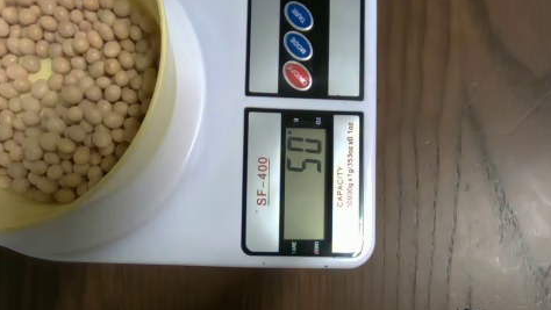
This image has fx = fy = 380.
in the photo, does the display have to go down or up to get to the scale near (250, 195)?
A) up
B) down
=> B
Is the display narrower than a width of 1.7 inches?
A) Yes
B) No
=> A
